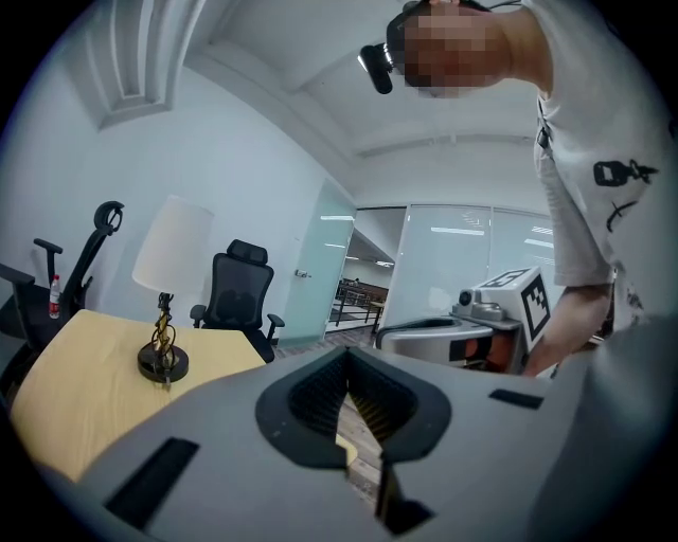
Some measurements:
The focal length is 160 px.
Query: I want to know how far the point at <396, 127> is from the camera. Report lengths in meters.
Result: about 1.85 m
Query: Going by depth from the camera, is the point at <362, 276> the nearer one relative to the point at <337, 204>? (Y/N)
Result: N
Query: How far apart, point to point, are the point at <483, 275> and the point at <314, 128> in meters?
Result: about 2.85 m
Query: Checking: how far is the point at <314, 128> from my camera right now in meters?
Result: about 1.79 m
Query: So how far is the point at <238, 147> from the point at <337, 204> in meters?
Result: about 1.46 m
